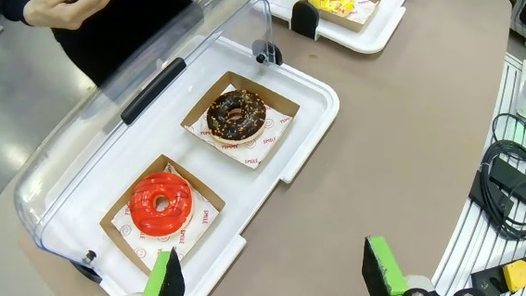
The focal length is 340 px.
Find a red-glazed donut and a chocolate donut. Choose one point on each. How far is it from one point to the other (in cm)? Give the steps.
Red-glazed donut: pixel (156, 223), depth: about 43.7 cm
Chocolate donut: pixel (237, 115), depth: about 51.8 cm
Offset in the image plane: about 18.6 cm
Depth offset = 51.8 - 43.7 = 8.1 cm
Total distance = sqrt(offset in the image plane^2 + depth offset^2) = sqrt(18.6^2 + 8.1^2) = 20.3 cm
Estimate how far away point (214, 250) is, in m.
0.440
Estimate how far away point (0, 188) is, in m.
1.513
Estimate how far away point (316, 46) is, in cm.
61.7
